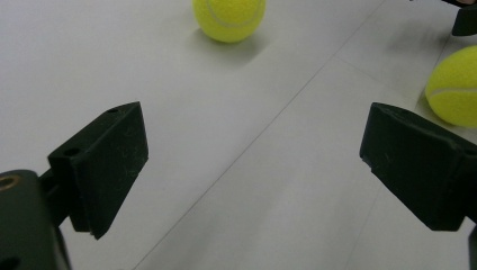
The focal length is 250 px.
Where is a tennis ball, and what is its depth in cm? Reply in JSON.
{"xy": [228, 18], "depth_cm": 20.1}
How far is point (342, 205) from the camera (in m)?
0.16
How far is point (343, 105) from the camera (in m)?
0.22
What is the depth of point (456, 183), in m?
0.06
